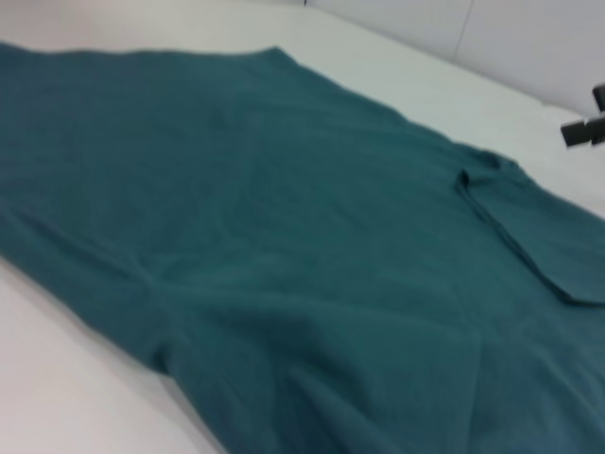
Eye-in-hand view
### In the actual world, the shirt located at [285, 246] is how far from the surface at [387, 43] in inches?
31.9 inches.

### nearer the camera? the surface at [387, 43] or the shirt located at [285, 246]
The shirt located at [285, 246].

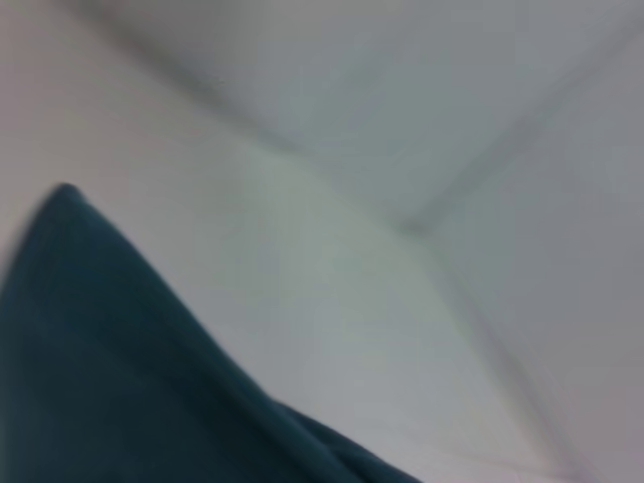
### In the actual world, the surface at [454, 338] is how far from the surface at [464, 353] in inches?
1.1 inches.

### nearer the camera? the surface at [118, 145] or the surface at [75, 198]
The surface at [75, 198].

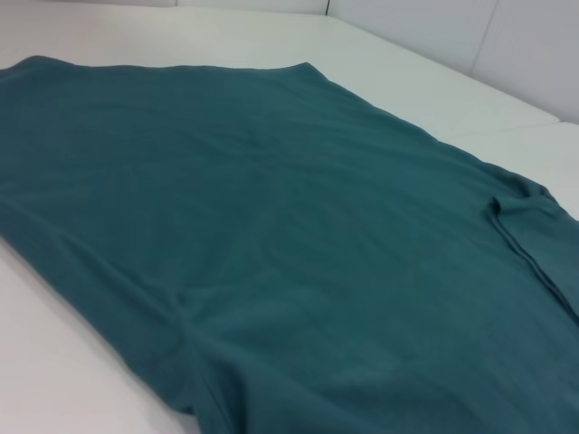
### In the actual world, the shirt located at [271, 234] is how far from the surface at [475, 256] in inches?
6.8 inches.

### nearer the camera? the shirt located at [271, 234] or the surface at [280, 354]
The surface at [280, 354].

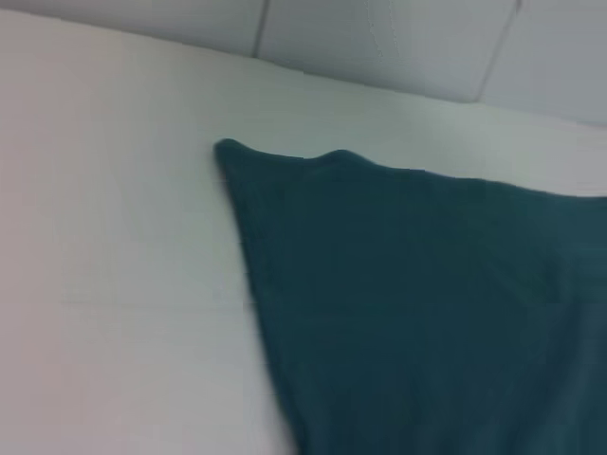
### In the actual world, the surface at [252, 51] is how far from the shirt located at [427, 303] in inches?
22.4 inches.

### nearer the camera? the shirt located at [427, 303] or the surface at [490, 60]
The shirt located at [427, 303].

